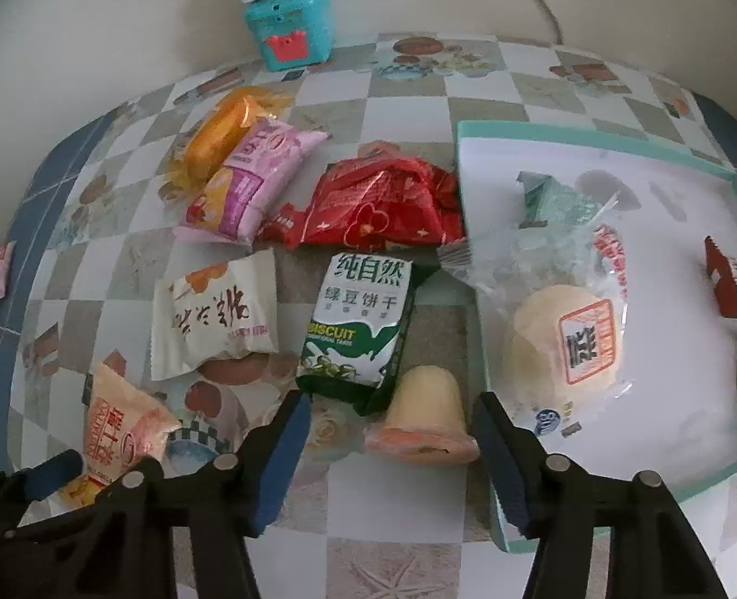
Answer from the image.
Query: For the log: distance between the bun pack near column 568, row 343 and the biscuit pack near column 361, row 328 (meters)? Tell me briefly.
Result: 0.085 m or so.
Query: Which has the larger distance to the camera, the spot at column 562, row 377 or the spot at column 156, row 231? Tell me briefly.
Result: The spot at column 156, row 231, by depth.
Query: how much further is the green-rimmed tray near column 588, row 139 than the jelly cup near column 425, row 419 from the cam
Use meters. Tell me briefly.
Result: 0.057 m.
